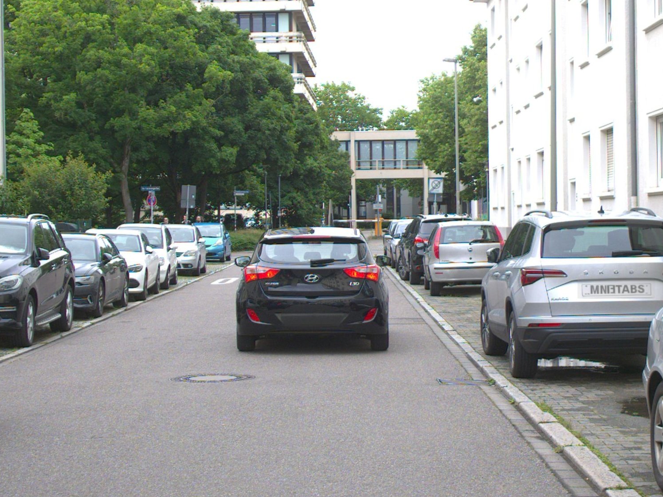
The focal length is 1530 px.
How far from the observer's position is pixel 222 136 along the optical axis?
7953cm

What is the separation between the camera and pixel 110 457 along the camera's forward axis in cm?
1005

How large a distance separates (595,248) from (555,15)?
29857mm

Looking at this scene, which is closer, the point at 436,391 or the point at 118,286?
the point at 436,391

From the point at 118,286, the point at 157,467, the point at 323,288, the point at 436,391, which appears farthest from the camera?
the point at 118,286

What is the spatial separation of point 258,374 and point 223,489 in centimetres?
649

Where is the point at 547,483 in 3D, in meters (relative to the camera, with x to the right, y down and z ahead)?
(1.27, 1.37, 8.97)

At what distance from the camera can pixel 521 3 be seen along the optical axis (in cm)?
5395

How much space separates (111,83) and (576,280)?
6136 centimetres

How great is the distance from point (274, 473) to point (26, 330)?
11.4 meters

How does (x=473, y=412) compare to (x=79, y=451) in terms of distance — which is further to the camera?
(x=473, y=412)

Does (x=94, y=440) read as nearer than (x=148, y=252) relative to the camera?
Yes

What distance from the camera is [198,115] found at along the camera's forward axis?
78.4 m

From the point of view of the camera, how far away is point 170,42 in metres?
75.7

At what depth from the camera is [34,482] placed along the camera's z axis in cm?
912

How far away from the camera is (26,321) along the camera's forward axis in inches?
776

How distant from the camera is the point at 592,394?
13.3 metres

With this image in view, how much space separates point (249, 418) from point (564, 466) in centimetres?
310

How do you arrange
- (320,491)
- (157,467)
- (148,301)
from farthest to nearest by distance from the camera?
(148,301), (157,467), (320,491)

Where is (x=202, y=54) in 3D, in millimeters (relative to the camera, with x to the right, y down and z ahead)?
(-6404, -9593, 76036)

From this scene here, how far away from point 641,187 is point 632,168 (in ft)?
3.29

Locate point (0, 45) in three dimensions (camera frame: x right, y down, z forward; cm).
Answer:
(-1295, -789, 5976)

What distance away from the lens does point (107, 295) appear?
1023 inches
